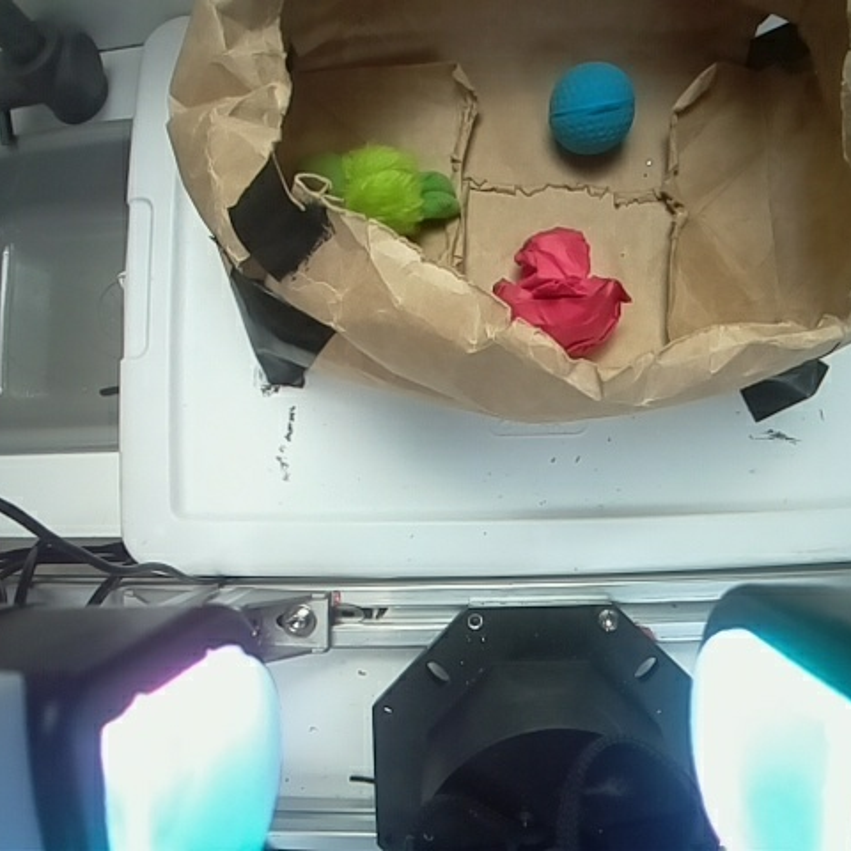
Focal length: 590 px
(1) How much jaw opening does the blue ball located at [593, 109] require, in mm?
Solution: 39 mm
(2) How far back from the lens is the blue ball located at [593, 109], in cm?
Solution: 26.2 cm
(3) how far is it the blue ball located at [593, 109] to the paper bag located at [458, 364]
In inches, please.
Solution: 6.5 in
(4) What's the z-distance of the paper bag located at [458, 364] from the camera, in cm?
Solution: 17.5 cm
